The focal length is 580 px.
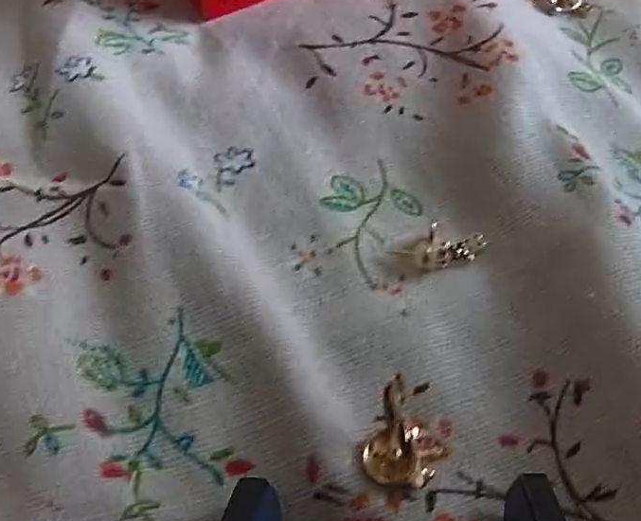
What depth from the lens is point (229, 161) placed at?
0.16m

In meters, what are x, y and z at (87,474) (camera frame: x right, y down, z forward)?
(-0.043, 0.038, 0.117)

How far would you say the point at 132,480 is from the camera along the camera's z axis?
11.7 cm

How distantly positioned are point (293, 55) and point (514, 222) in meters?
0.07

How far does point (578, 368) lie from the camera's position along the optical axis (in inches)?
5.13

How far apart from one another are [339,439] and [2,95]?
0.12 metres

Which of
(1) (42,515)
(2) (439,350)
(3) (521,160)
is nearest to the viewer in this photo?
(1) (42,515)

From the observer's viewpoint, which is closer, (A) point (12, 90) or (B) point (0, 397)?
(B) point (0, 397)

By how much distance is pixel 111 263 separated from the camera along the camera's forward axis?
14.0 cm

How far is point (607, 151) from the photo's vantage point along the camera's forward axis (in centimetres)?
16.3

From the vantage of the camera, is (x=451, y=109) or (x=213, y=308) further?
(x=451, y=109)

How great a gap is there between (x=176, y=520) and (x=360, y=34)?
5.17 inches

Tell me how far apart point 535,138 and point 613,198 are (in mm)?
25

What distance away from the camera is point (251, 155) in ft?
0.53

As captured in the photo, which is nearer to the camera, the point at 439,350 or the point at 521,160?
the point at 439,350

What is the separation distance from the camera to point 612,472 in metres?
0.12

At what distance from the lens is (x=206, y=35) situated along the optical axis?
0.18 metres

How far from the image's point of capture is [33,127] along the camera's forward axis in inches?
6.25

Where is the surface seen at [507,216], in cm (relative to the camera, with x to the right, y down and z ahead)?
(4.2, -1.0, 15.1)

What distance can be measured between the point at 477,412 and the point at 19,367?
9.0 cm

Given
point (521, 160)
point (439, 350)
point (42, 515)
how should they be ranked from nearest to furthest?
point (42, 515) → point (439, 350) → point (521, 160)

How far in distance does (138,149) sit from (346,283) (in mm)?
58

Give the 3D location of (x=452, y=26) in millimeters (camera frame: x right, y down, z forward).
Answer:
(35, -66, 183)
